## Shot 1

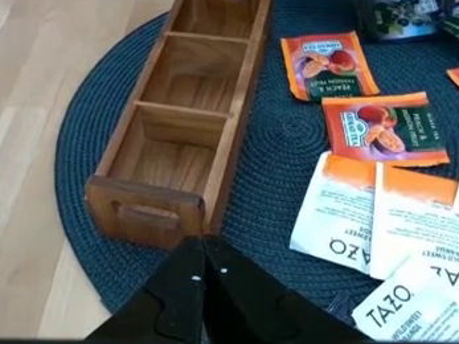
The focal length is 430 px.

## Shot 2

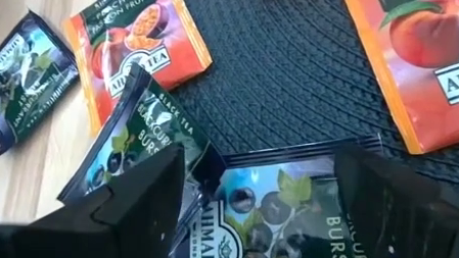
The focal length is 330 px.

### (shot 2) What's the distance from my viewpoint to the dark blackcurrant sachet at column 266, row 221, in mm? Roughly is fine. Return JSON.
{"result_mm": 108}

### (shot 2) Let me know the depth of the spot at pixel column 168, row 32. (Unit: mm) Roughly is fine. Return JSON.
{"result_mm": 151}

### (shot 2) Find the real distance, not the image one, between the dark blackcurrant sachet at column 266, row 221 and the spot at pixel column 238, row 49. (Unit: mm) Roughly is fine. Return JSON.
{"result_mm": 69}

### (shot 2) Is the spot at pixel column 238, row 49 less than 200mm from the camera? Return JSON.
{"result": true}

